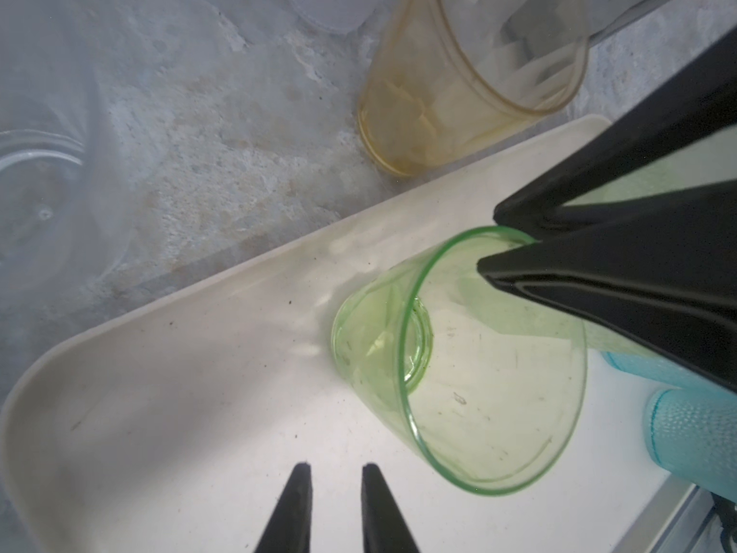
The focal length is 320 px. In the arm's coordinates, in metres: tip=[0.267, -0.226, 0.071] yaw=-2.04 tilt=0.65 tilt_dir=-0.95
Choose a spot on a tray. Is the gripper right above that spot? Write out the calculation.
Tray: at (160, 423)
Spot straight below the gripper: (293, 425)
Offset right in the image ≈ -0.055 m
Offset up in the image ≈ 0.007 m
Image right, in the arm's axes = (cos(yaw), sin(yaw)) = (cos(-2.04), sin(-2.04)) = (-0.452, -0.892)
Image up, in the arm's axes = (-sin(yaw), cos(yaw)) = (0.892, -0.452)
Move = offset right · image right + offset up · image up = -0.055 · (-0.452, -0.892) + 0.007 · (0.892, -0.452) = (0.031, 0.046) m
Target = tip + move = (0.267, -0.226) + (0.031, 0.046) = (0.298, -0.180) m
Distance to move = √(0.031² + 0.046²) = 0.055 m
Lined up (within 0.02 m)? 0.055 ≥ 0.02, so no
